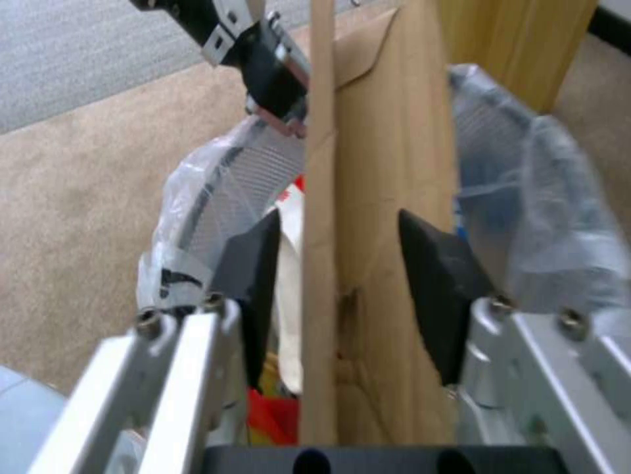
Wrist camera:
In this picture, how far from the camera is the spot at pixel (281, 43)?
roughly 21.6 centimetres
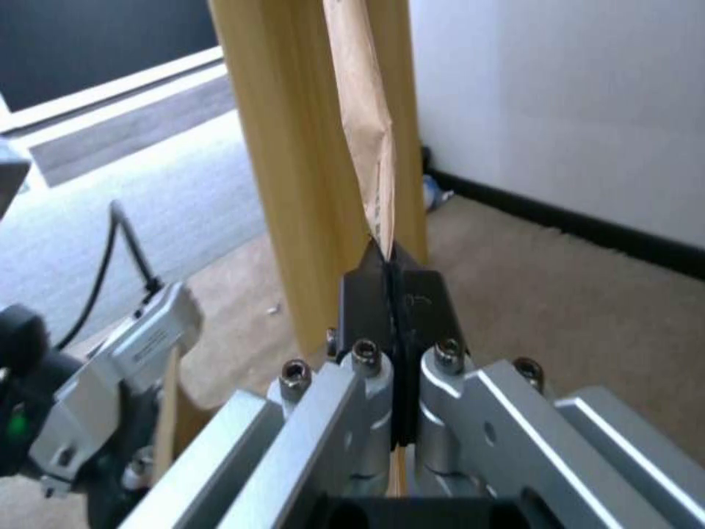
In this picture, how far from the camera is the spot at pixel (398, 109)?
roughly 82.6 centimetres
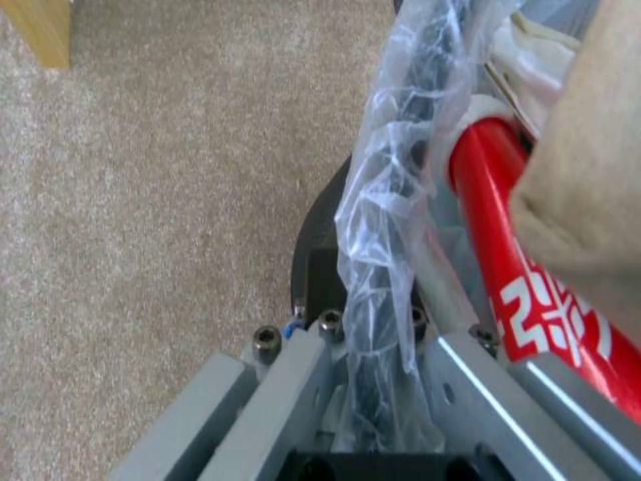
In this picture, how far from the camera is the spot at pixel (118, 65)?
roughly 38.7 centimetres
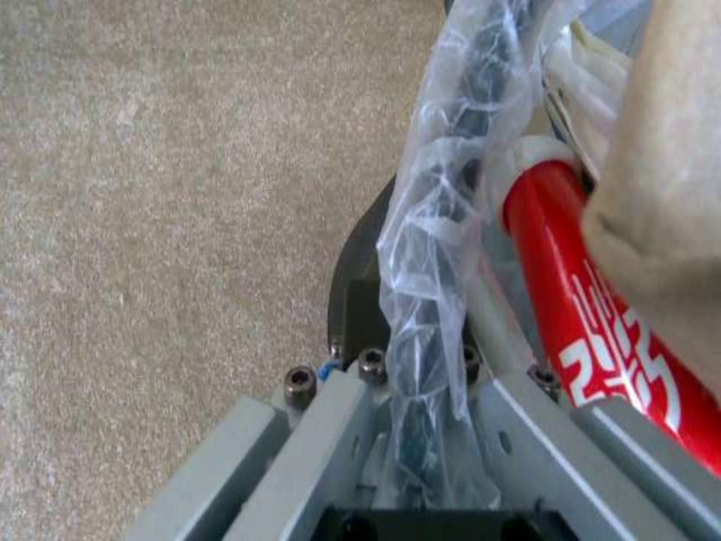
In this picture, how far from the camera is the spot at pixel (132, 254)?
roughly 36.9 centimetres
